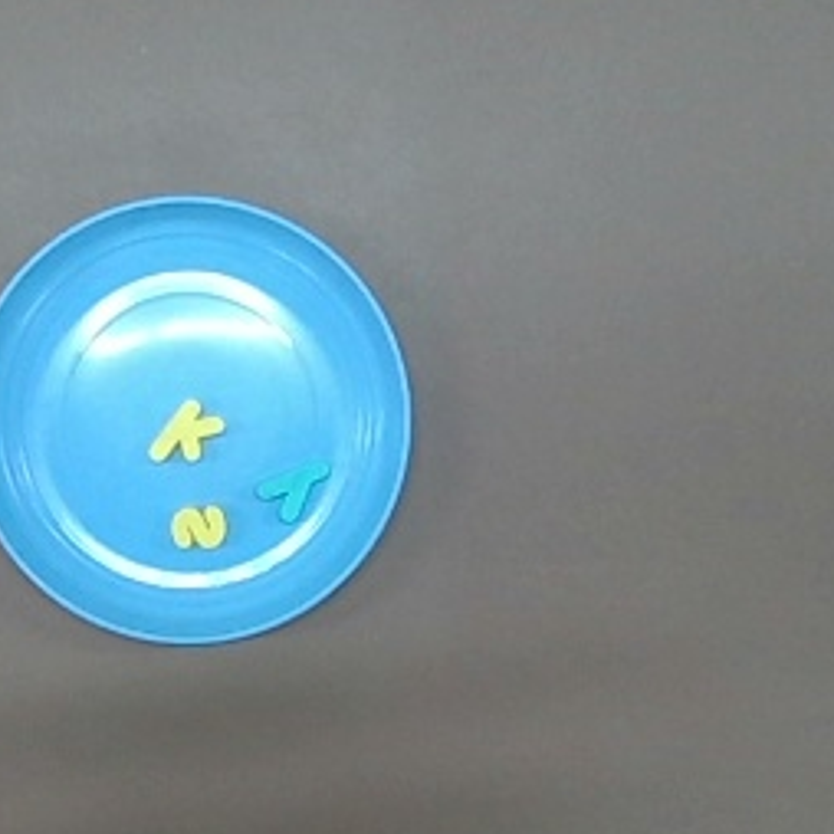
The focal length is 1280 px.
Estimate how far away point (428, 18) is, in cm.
56.7
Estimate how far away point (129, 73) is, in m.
0.569
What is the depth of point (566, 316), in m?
0.582
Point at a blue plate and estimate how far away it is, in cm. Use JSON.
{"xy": [185, 389], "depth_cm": 57.8}
